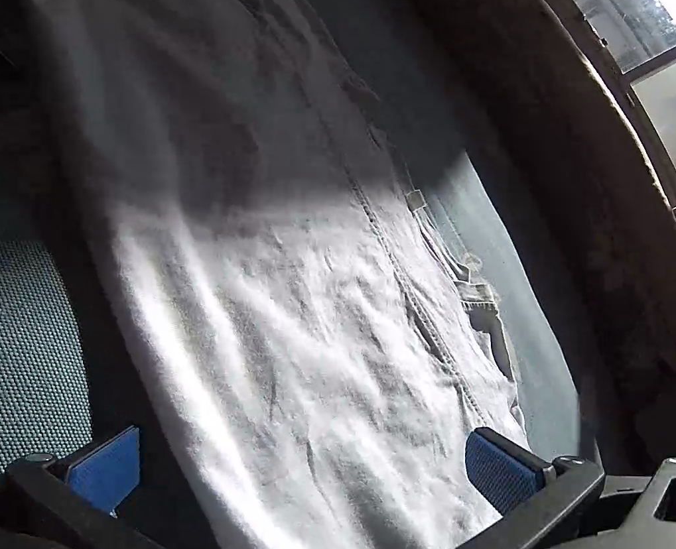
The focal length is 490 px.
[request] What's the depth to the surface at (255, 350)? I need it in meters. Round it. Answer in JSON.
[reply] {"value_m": 0.19}
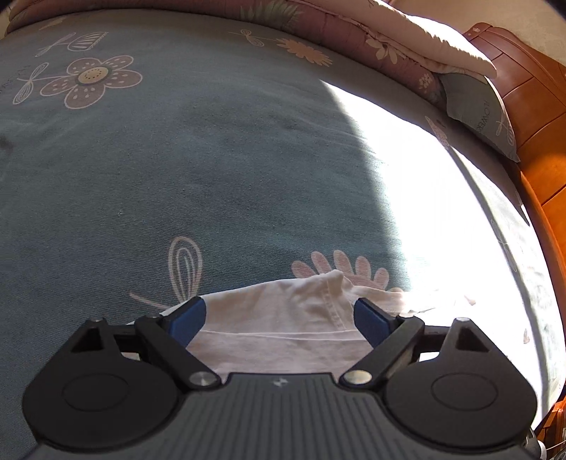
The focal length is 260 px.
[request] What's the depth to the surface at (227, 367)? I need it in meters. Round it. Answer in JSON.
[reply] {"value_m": 0.15}
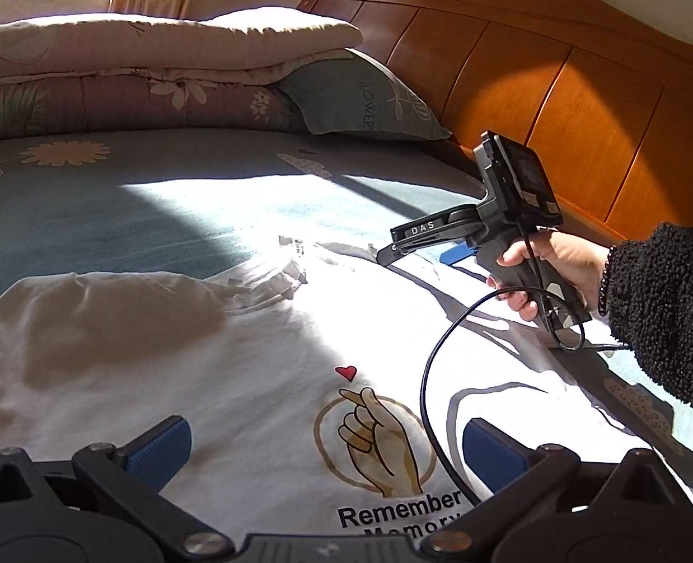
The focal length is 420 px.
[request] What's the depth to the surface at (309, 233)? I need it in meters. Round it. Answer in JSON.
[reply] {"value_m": 0.46}
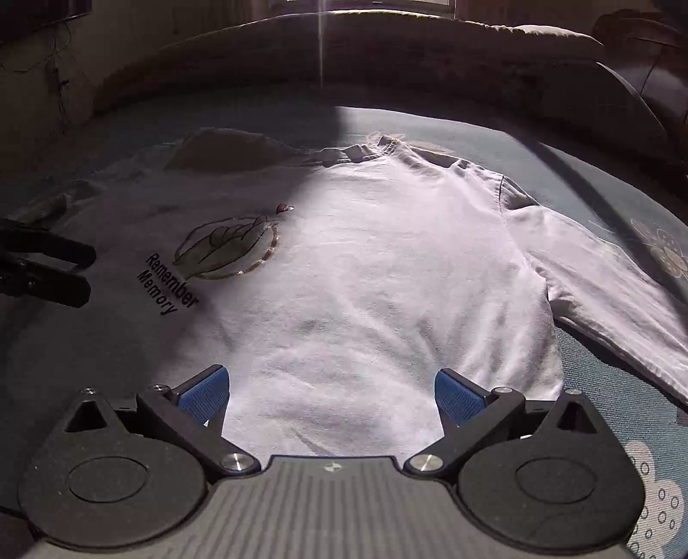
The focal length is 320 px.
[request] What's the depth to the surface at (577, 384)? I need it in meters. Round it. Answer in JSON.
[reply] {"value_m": 0.14}
